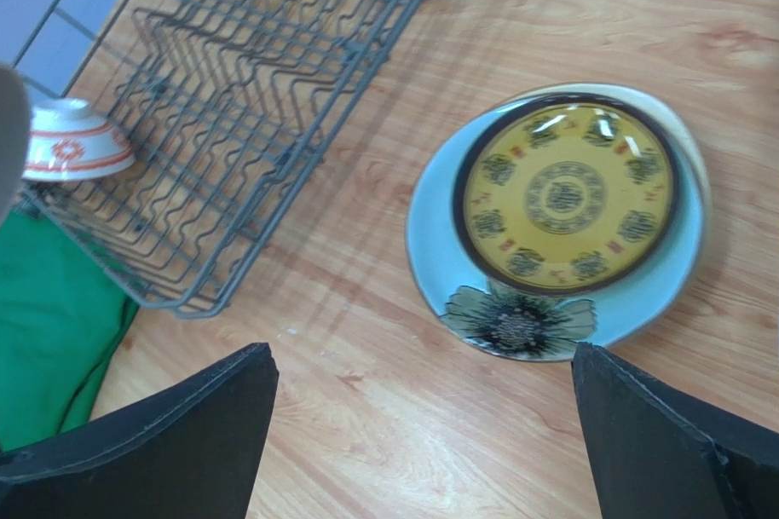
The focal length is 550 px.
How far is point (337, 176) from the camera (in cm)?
50.0
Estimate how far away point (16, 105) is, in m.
0.249
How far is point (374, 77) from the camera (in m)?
0.515
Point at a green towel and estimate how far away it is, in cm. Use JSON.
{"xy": [40, 313], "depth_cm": 58.0}
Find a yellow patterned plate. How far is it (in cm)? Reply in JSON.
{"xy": [566, 182], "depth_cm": 38.5}
